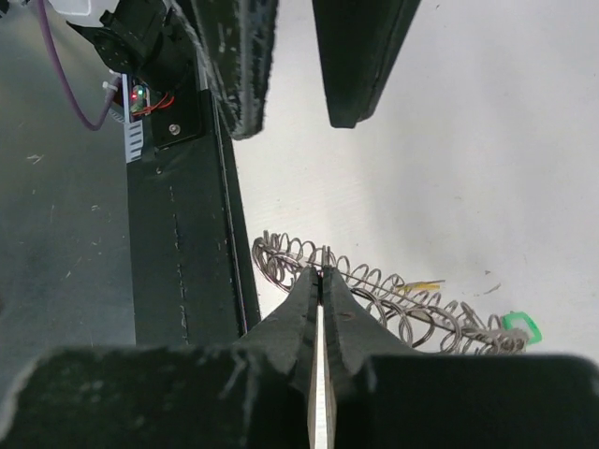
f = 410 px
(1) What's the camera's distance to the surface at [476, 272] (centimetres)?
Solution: around 36.8 centimetres
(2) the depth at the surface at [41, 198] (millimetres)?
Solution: around 568 millimetres
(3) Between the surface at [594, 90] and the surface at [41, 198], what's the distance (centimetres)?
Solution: around 67.2 centimetres
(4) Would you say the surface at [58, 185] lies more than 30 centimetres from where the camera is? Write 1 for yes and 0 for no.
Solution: 1
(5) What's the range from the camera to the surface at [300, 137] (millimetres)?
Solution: around 463 millimetres
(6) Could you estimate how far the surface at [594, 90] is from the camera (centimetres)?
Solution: around 37.2 centimetres
